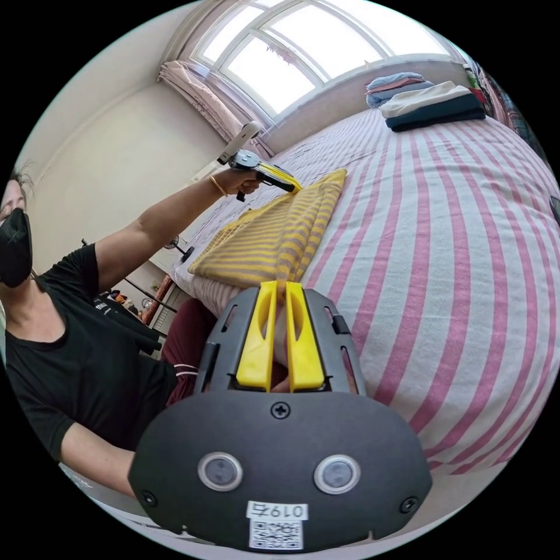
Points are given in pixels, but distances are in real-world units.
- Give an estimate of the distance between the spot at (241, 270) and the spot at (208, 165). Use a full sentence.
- The vector from the spot at (241, 270) to the spot at (208, 165) has a length of 328.4 cm.
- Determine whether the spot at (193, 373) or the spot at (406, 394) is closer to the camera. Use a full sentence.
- Of the spot at (193, 373) and the spot at (406, 394), nearest the camera position is the spot at (406, 394).
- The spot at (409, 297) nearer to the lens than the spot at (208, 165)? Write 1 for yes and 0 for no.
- 1
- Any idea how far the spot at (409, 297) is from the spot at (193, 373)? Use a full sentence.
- Measured in 3D, the distance from the spot at (409, 297) to the spot at (193, 373) is 78.1 cm.
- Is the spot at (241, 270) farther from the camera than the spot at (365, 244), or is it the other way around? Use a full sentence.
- Between the spot at (241, 270) and the spot at (365, 244), the object deeper in the scene is the spot at (241, 270).
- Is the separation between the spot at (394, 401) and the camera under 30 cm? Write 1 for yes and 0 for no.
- 1
